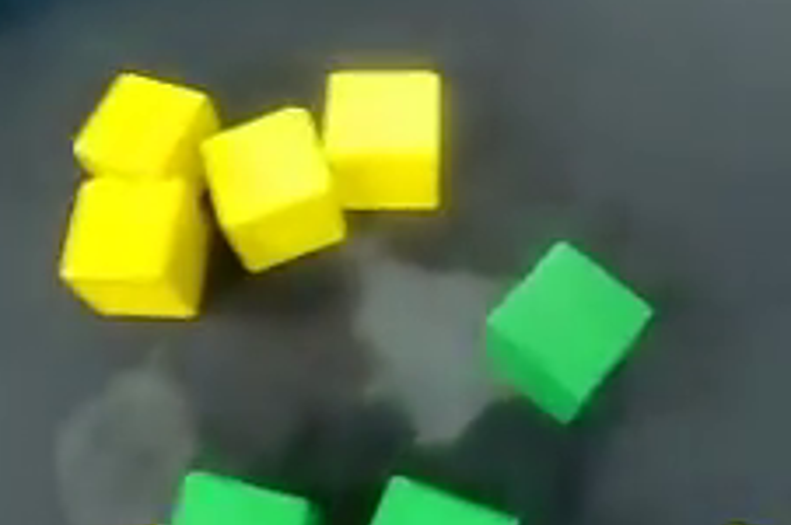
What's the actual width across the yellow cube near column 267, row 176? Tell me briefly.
31 mm wide.
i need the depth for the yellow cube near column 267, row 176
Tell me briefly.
About 187 mm from the camera.
